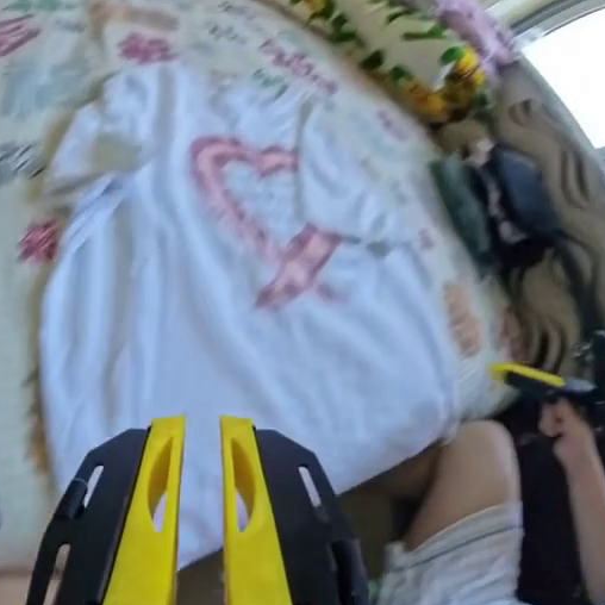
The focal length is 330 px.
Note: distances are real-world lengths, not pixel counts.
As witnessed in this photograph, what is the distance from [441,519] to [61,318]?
0.60 metres

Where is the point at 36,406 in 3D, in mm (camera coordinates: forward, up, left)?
(209, -76, 221)

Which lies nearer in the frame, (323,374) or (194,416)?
(194,416)

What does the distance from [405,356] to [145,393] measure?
407 millimetres

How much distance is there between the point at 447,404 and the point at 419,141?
0.92 m

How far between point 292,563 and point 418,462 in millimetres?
632

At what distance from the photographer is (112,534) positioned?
0.173 feet

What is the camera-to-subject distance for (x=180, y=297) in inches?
13.28

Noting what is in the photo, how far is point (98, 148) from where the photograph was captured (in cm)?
35.4

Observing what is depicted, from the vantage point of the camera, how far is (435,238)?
2.628 ft

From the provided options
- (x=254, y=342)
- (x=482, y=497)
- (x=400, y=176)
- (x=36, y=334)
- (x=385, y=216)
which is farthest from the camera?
(x=400, y=176)

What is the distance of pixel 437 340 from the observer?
24.73 inches

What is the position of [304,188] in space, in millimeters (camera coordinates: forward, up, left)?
(542, 181, -9)

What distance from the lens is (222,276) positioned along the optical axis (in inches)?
14.93

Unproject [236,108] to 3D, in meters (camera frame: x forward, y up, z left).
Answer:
(0.538, 0.336, 0.088)

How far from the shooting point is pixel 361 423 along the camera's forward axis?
0.43 m

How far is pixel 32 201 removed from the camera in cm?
27.9

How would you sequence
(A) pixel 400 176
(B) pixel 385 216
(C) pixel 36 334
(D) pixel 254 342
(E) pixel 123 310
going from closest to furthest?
(C) pixel 36 334, (E) pixel 123 310, (D) pixel 254 342, (B) pixel 385 216, (A) pixel 400 176

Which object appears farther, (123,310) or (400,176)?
(400,176)

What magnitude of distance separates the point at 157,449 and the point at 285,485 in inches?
1.56

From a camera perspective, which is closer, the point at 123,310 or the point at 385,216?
the point at 123,310

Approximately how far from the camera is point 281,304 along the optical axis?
41.5 centimetres

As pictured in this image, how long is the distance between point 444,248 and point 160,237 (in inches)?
27.15
